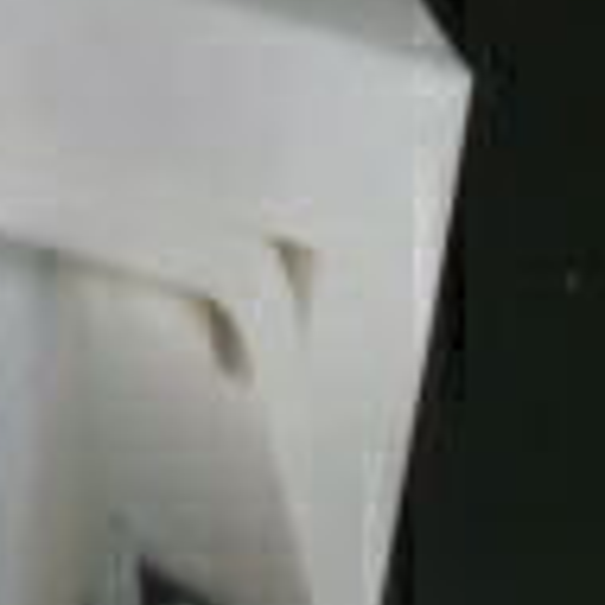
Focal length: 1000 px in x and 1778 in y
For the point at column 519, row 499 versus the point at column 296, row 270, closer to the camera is the point at column 296, row 270.
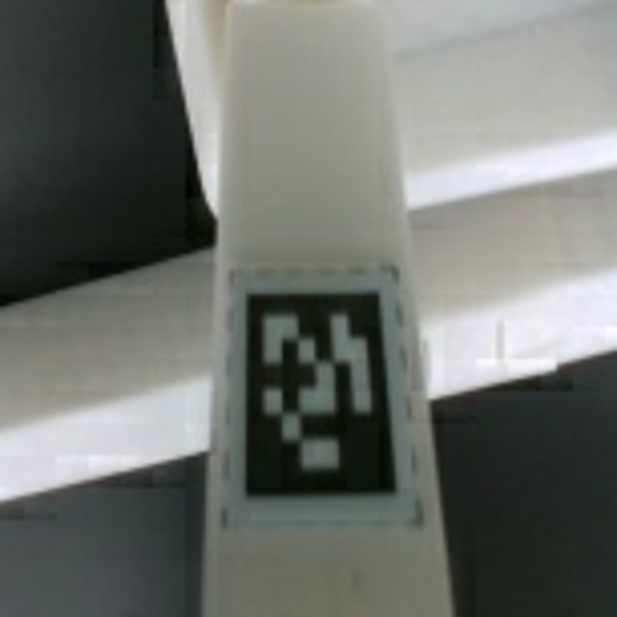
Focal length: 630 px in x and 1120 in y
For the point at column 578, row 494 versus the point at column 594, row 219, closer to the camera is the point at column 594, row 219.
